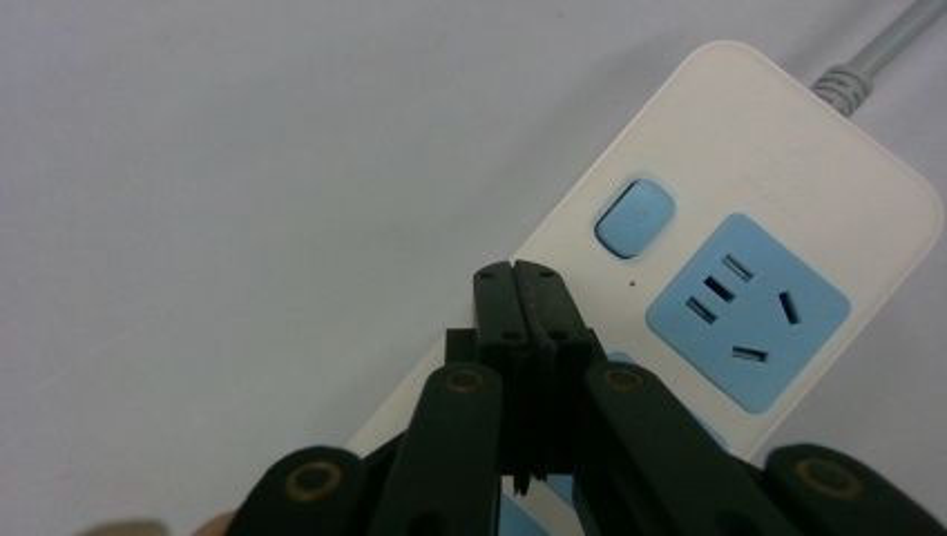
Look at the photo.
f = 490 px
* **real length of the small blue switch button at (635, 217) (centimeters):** 1.8
